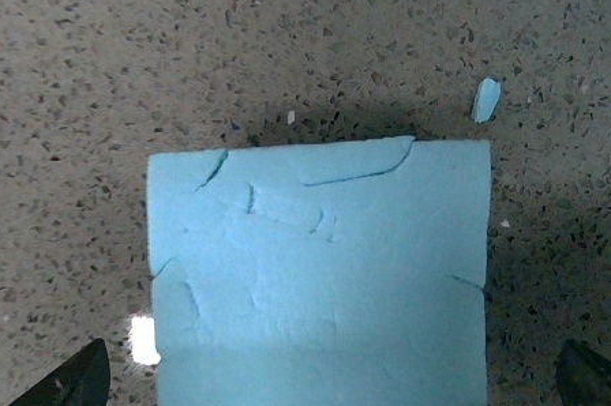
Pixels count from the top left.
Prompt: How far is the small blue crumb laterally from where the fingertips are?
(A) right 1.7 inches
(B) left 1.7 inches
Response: A

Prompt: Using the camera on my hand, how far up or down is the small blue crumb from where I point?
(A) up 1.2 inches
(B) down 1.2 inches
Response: A

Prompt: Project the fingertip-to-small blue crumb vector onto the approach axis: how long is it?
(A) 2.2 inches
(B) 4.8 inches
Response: A

